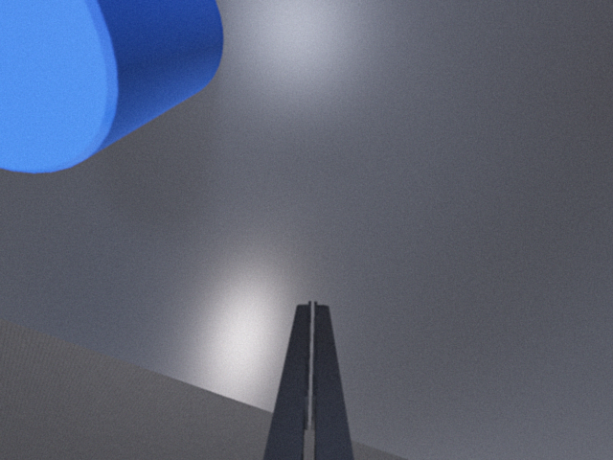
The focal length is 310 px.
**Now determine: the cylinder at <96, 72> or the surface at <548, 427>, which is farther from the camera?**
Probably the surface at <548, 427>.

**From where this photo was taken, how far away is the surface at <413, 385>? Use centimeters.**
Approximately 21.8cm.

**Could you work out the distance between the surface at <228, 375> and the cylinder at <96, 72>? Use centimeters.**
About 21.2cm.

